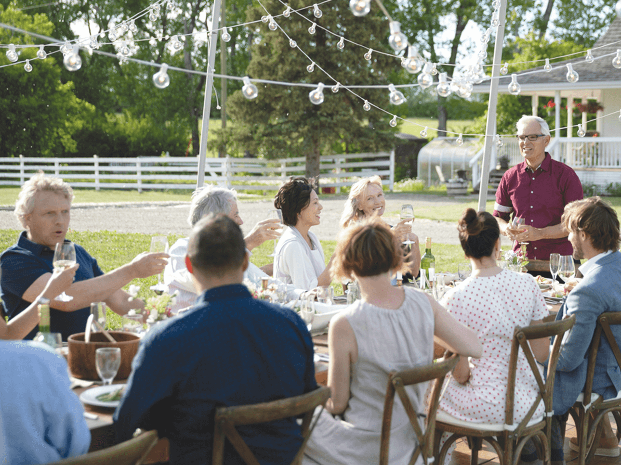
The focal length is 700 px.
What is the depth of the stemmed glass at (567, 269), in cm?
406.2
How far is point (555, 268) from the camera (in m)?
4.16
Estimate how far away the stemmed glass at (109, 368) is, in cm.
235.2
